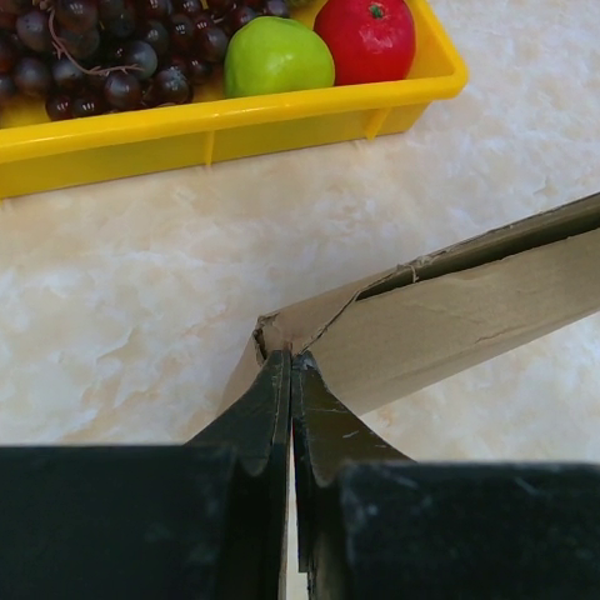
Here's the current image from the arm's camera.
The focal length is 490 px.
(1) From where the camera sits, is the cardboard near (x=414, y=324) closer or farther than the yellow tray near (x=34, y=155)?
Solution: Closer
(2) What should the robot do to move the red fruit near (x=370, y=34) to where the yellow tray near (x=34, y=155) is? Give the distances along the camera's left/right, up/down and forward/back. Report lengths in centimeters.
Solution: Left: 18.1 cm; down: 10.2 cm; back: 7.6 cm
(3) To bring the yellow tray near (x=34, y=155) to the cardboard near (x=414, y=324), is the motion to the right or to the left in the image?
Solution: Right
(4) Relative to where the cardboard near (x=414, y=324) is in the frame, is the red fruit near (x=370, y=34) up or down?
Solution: Up
